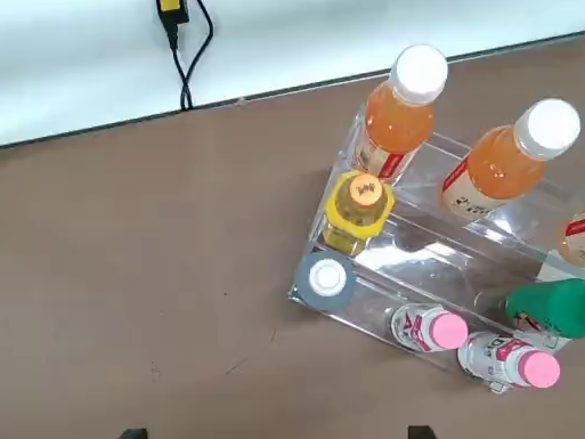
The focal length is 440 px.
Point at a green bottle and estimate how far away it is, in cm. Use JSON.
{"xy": [570, 308], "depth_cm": 45.5}
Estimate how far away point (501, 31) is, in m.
0.715
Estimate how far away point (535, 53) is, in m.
0.711
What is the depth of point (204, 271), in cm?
69.3
